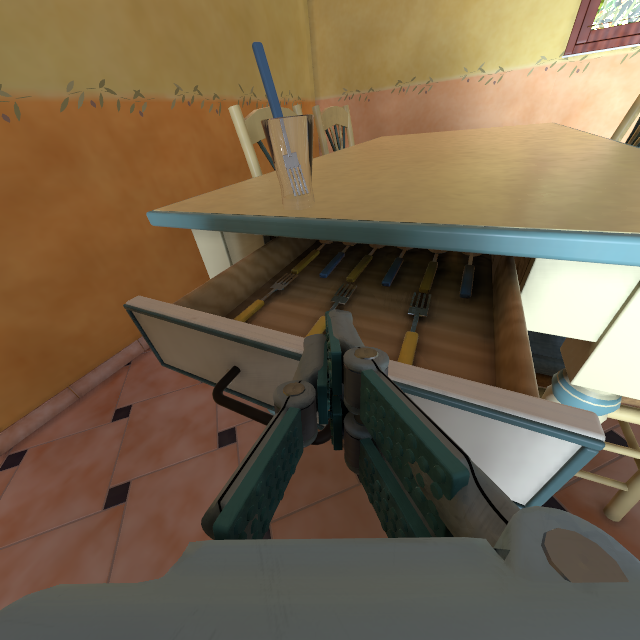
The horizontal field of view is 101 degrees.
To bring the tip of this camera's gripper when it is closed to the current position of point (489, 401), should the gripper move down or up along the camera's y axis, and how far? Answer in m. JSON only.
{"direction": "down", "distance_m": 0.025}

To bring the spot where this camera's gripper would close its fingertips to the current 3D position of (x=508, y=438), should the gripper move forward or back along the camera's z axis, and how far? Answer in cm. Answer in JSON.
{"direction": "forward", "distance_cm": 2.7}

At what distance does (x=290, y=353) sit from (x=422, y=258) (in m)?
0.381

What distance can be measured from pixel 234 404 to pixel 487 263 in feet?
1.485

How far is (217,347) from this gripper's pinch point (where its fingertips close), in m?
0.158

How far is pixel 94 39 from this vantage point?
1022 millimetres

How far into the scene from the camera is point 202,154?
4.992 ft

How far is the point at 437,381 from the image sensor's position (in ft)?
0.541

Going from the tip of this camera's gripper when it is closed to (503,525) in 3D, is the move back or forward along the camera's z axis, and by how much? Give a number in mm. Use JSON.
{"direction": "back", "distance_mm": 87}

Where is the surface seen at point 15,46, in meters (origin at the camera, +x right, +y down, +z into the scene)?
(-0.987, -0.887, 0.858)

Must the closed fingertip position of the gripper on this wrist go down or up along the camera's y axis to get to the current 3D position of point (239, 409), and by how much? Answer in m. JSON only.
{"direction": "down", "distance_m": 0.052}

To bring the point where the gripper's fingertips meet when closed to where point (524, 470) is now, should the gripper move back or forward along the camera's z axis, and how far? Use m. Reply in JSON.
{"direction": "forward", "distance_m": 0.036}

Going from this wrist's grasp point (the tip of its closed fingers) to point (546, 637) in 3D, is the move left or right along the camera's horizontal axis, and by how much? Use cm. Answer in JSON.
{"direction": "right", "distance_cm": 1.7}

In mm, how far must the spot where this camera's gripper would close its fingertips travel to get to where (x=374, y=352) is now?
46

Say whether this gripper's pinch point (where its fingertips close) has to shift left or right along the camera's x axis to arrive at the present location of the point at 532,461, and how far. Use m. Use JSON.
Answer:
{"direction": "right", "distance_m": 0.122}

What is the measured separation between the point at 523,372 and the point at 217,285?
13.79 inches

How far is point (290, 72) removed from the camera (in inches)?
80.66

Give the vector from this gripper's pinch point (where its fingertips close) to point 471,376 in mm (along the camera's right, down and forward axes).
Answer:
(147, 35, 136)

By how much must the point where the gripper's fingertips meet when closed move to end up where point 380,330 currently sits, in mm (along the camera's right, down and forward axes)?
(72, -8, 205)

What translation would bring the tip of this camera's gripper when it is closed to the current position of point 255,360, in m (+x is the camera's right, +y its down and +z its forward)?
(-0.061, 0.015, 0.104)
